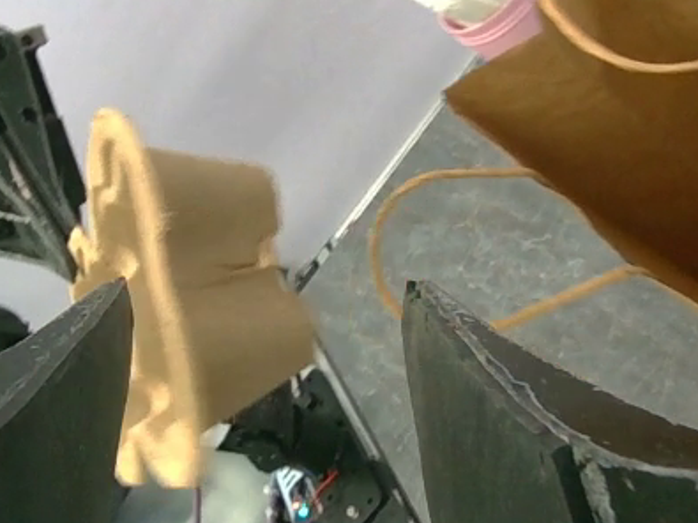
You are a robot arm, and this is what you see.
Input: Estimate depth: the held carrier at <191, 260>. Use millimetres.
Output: 199mm
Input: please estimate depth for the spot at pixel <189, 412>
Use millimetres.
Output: 194mm
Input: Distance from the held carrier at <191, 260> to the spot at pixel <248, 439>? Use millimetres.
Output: 553mm
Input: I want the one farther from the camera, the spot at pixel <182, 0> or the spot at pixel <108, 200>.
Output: the spot at pixel <182, 0>
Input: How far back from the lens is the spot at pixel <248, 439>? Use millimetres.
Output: 723mm
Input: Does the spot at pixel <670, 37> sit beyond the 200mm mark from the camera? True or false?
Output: true
